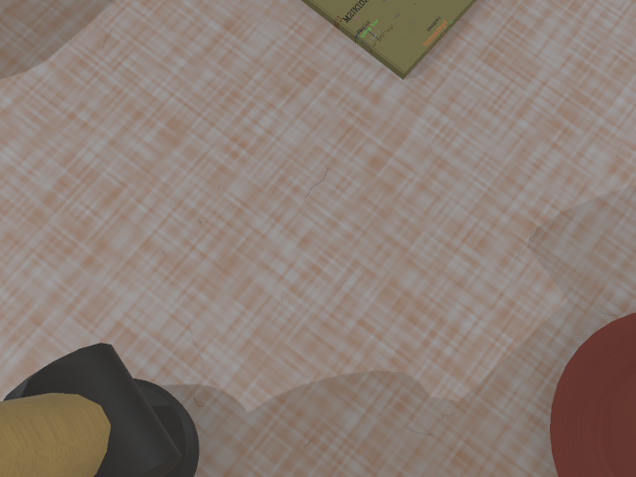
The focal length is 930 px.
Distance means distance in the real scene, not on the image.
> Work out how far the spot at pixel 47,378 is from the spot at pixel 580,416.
Approx. 30.9cm.
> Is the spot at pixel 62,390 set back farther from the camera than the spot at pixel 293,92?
No.
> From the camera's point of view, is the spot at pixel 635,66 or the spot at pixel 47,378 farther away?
The spot at pixel 635,66.
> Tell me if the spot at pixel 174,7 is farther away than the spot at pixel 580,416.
Yes.
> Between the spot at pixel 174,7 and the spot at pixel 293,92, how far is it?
Approx. 10.3cm.
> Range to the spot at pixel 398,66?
Approx. 62.1cm.
